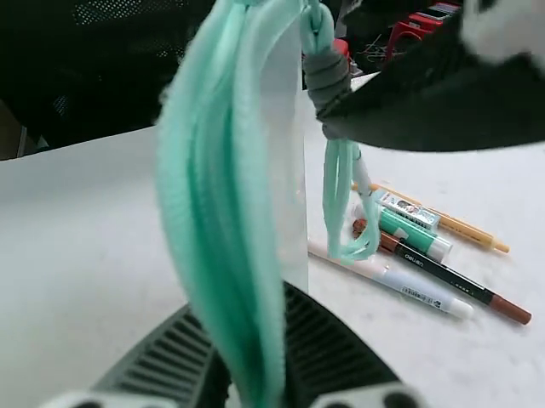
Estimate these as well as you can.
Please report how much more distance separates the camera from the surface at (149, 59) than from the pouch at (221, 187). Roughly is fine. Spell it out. Thirty-seven centimetres.
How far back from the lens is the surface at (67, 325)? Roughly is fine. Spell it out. Twenty-nine centimetres.
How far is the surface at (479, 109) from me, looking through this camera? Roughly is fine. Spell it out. Six centimetres.
